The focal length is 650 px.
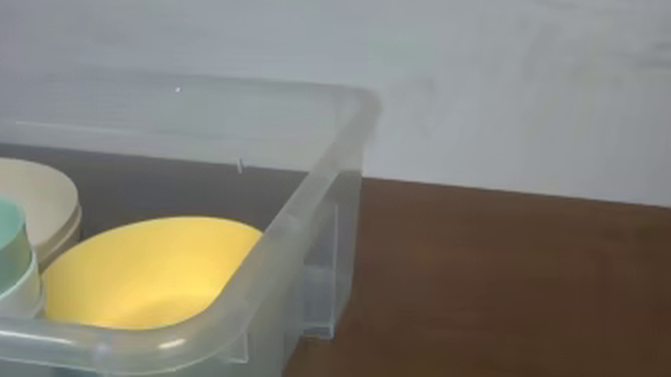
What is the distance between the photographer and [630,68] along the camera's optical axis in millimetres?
540

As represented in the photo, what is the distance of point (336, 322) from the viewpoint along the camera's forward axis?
16.35 inches

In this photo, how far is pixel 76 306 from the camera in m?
0.368

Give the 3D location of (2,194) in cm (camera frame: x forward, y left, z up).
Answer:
(46.7, 22.0, -0.6)

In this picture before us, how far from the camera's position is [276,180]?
46.0cm

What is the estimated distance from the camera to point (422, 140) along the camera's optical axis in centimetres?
61.9

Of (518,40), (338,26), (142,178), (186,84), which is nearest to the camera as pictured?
(186,84)

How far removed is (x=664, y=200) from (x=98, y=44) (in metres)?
0.558

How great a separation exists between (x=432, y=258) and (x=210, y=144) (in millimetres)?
183

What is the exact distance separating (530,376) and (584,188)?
0.915ft

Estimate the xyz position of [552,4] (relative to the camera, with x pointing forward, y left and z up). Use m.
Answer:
(0.540, -0.183, 0.155)

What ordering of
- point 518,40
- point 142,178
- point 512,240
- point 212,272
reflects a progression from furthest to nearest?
point 518,40
point 512,240
point 142,178
point 212,272

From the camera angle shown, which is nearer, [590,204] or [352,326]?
[352,326]

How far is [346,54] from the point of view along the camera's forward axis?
23.88 inches

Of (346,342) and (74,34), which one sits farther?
(74,34)

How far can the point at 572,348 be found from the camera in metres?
0.389

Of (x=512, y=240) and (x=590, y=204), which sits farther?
(x=590, y=204)

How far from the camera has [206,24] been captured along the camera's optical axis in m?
0.631

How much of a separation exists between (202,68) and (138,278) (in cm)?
30.4

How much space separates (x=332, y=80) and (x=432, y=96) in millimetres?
94

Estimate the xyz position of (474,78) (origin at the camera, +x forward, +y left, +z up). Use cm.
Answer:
(58.3, -12.6, 9.9)

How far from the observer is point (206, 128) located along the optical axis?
1.507 ft

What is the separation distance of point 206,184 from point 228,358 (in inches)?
10.97
